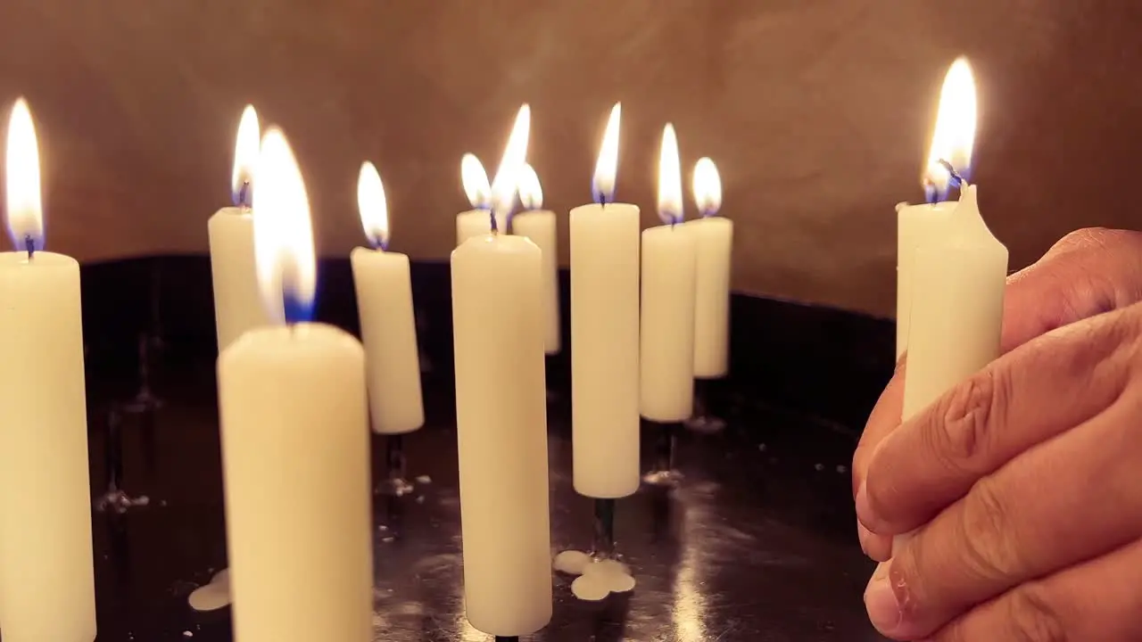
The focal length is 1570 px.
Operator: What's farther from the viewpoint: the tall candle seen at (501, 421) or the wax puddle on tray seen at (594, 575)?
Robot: The wax puddle on tray is deeper.
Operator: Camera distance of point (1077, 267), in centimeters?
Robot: Maybe 38.1 cm.
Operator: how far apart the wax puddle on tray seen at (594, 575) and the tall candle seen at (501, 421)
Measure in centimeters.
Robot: Best guess: 8.7 cm.
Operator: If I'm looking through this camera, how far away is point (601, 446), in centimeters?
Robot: 42.7 cm, roughly.
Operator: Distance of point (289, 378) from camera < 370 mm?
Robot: Yep
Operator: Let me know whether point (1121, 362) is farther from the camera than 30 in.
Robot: Nope
